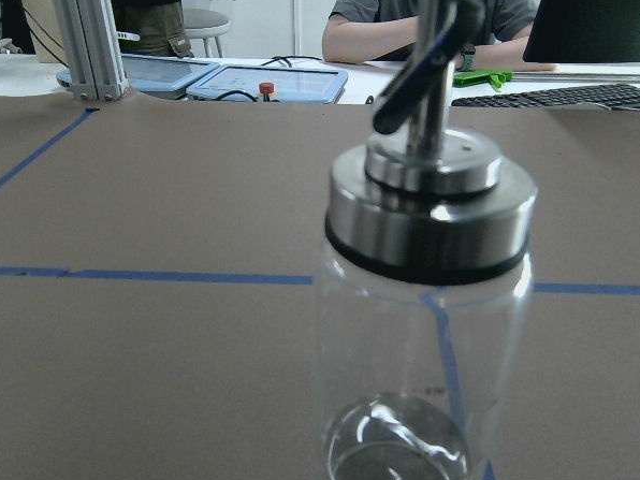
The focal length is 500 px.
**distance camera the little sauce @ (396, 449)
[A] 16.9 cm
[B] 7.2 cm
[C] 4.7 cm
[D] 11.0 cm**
A

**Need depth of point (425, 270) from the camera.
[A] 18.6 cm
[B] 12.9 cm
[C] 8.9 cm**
B

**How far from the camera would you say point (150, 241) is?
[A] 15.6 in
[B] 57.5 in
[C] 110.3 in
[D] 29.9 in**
A

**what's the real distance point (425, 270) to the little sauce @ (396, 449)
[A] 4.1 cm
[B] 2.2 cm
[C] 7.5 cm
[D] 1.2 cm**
C

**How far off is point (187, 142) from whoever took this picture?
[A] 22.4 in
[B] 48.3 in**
A

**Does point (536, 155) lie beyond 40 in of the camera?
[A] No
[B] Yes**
A

